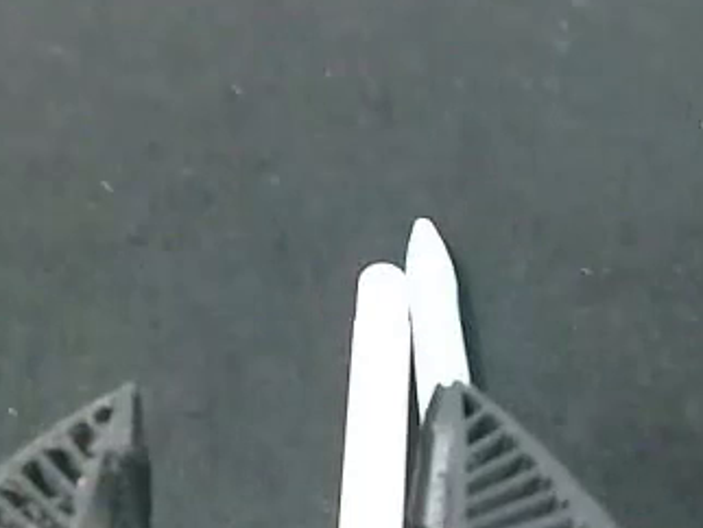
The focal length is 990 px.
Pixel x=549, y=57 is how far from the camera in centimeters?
27.2 centimeters

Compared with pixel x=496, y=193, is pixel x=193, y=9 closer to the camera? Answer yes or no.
no

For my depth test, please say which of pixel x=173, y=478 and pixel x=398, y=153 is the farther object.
pixel x=398, y=153

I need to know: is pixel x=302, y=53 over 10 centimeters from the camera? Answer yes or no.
yes

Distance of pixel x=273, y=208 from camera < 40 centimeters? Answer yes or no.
yes

